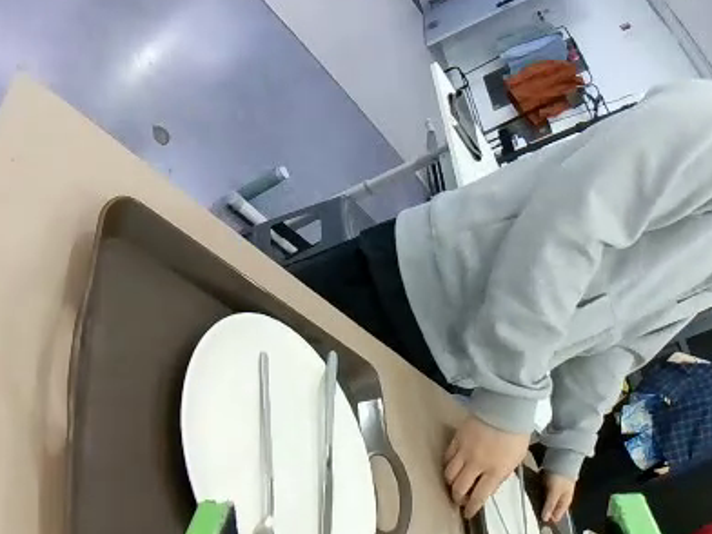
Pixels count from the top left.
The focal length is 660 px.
> Please tell me the depth of the surface at 527,498 as seen from the camera. Give it in meters. Round it. Digits only.
1.09
> What's the camera's distance to the surface at 88,340 in meters? Round it. Digits only.
0.41
> How much extra depth does the surface at 304,11 have over the surface at 73,69 in meters? Round it. Digits only.
1.57
> From the camera, how far is the surface at 451,22 in meters? Round it. Digits only.
4.97
> Give me the range from the camera to the surface at 362,447. Give it in meters. Round it. Digits only.
0.64
> Find the depth of the surface at 371,502. Give it in meters. Round it. Digits only.
0.61
